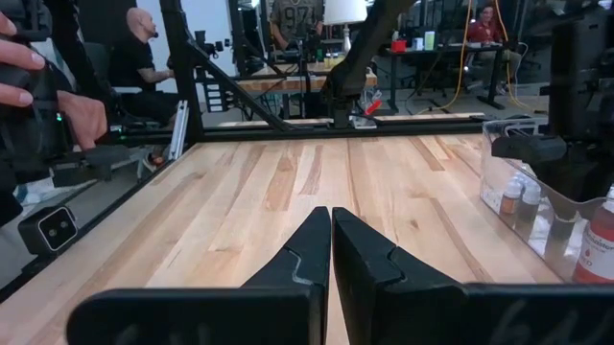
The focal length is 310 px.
**How far away does the surface at column 147, row 238 sit from the point where this was shot?**
0.416m.

**how far away is the surface at column 121, row 283 from the surface at column 261, row 250**
0.154m.

**Compute the depth of the surface at column 176, row 185 in camera coordinates.**
0.565m.

**Between the surface at column 82, row 277 and the surface at column 39, row 228, how far is it?**
0.085m.

**Check which of the surface at column 365, row 311 and the surface at column 121, row 283 is farther from the camera.**
The surface at column 121, row 283.

